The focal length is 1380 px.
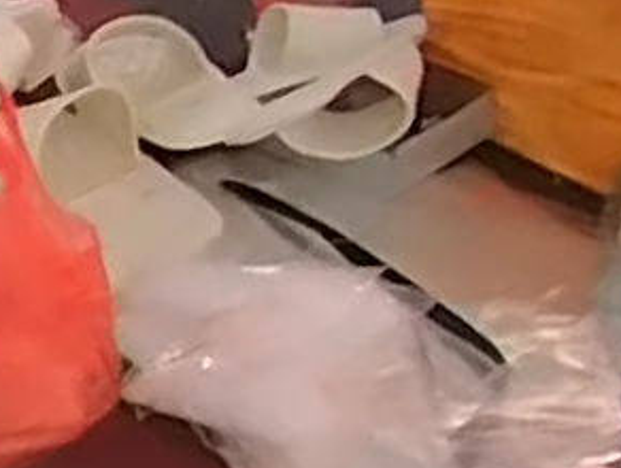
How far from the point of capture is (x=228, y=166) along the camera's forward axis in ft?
3.955

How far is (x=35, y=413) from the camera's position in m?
0.794

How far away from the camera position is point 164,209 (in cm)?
112.3

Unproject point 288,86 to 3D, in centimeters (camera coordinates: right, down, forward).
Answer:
(-2.0, -12.9, 121.0)

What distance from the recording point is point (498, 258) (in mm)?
1132

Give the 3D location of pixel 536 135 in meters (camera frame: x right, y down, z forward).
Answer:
(0.205, -0.090, 1.276)

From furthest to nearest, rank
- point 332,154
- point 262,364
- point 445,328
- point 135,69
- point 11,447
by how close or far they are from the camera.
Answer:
1. point 135,69
2. point 332,154
3. point 445,328
4. point 262,364
5. point 11,447

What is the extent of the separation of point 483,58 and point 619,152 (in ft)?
0.491

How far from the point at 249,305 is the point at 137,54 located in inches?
18.78

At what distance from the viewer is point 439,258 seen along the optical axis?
1184 mm

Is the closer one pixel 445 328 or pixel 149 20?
pixel 445 328

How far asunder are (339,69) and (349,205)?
0.391ft

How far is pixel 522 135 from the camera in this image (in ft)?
4.201

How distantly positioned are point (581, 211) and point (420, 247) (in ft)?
0.451

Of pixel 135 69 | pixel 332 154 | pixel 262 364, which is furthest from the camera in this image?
pixel 135 69

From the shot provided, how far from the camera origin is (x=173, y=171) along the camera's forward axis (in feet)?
3.700

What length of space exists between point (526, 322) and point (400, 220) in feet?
0.652

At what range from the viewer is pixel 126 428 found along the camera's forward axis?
0.839 meters

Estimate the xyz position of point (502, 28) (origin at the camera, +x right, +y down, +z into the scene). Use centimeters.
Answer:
(17.0, -18.3, 124.7)

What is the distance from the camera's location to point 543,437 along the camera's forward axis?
2.912 ft

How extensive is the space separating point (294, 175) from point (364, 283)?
0.266 m

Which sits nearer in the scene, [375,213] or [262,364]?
[262,364]

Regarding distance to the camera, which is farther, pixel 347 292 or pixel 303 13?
pixel 303 13
